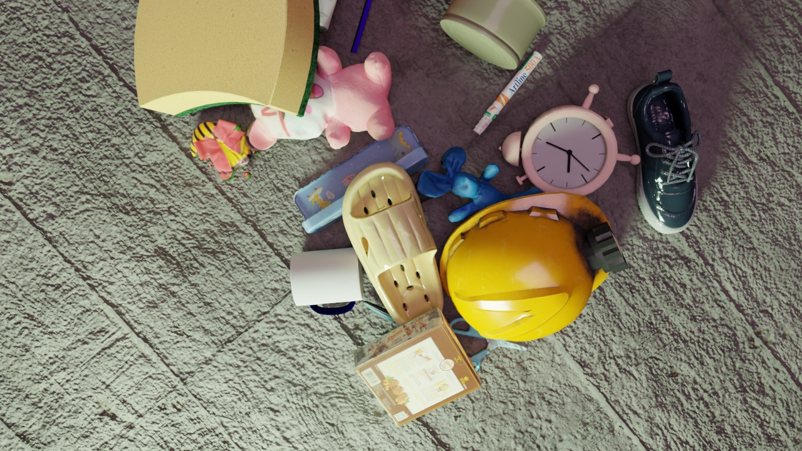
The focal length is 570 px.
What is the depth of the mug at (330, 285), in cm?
85.7
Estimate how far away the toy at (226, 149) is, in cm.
84.8
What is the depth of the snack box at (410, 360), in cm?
85.2
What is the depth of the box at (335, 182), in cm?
84.5
